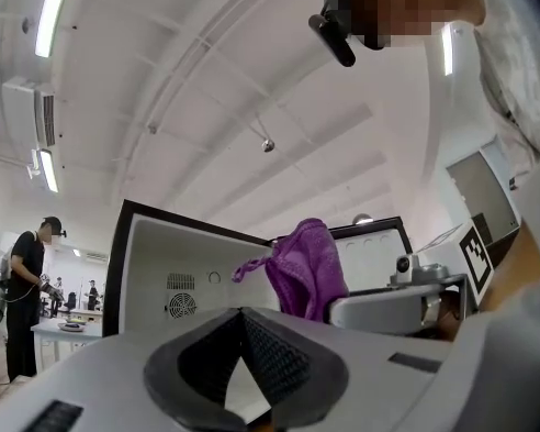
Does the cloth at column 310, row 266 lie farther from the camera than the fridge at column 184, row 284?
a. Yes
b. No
b.
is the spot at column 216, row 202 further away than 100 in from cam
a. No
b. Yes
b.
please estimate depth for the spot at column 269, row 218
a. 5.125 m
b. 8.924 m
a.
